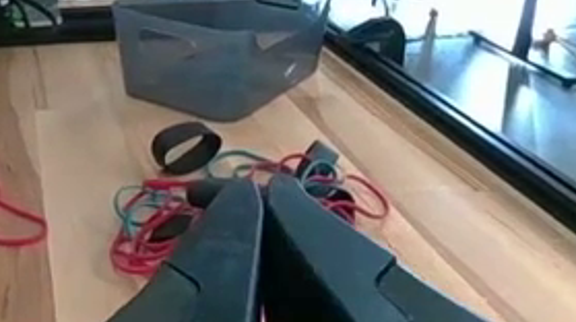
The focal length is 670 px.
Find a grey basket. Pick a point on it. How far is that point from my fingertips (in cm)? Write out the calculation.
Where the fingertips would meet: at (268, 208), depth ≈ 10.9 cm
Grey basket: at (219, 40), depth ≈ 52.3 cm
Forward = object depth - fingertip depth = 52.3 - 10.9 = 41.4 cm
Right of the fingertips ≈ 0.2 cm
Down from the fingertips ≈ -6.1 cm
Total distance = √(forward² + right² + down²) = √(41.4² + 0.2² + (-6.1)²) = 41.8 cm
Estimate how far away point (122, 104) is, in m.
0.578
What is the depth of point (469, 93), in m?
2.942
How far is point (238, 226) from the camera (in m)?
0.083
